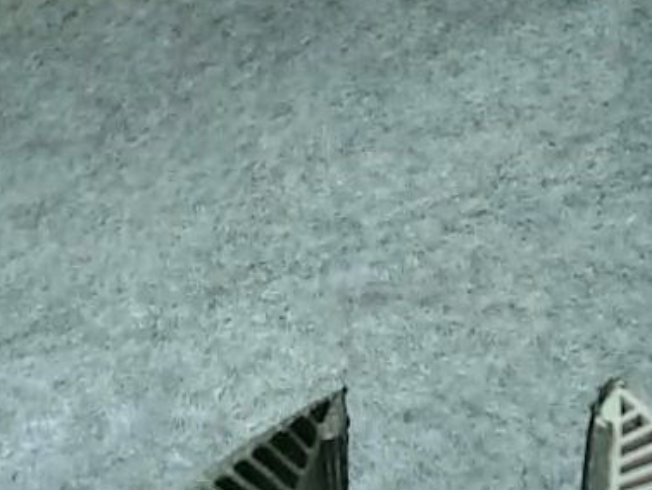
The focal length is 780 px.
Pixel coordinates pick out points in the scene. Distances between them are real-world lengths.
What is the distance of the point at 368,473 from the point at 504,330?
0.152ft

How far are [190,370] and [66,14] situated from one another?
0.554ft

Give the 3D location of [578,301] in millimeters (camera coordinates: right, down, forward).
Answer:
(59, 13, 179)

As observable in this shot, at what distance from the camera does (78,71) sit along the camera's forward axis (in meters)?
0.29

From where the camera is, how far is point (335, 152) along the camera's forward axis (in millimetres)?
228

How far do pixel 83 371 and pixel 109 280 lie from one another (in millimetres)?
28

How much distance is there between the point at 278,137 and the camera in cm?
23.9

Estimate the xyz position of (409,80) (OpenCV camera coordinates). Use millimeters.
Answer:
(25, -48, 232)

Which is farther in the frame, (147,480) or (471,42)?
(471,42)

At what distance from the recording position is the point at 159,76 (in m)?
0.27

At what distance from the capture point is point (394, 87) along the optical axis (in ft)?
0.76

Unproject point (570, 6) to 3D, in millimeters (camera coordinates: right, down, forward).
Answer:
(70, -69, 224)

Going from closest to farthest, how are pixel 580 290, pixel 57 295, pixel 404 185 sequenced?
pixel 580 290, pixel 404 185, pixel 57 295

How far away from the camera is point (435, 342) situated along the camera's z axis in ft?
0.61

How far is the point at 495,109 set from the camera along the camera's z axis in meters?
0.21

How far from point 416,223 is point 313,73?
0.228 feet

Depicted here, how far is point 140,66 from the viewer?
0.28 meters

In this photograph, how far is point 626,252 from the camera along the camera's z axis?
0.18m

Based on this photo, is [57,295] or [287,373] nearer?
[287,373]

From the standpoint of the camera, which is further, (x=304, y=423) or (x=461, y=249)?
(x=461, y=249)

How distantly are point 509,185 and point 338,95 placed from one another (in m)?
0.07

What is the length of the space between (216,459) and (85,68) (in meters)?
0.16

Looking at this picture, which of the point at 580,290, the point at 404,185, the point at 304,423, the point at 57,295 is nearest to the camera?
the point at 304,423
